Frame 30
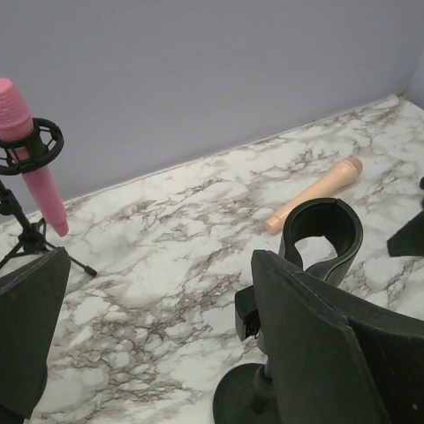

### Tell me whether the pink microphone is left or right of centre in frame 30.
left

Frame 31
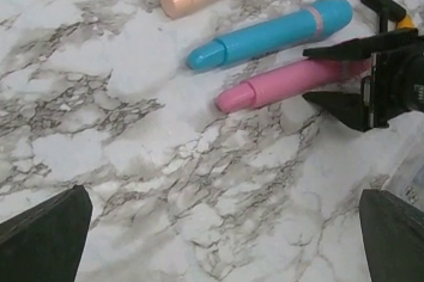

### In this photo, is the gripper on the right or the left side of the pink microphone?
left

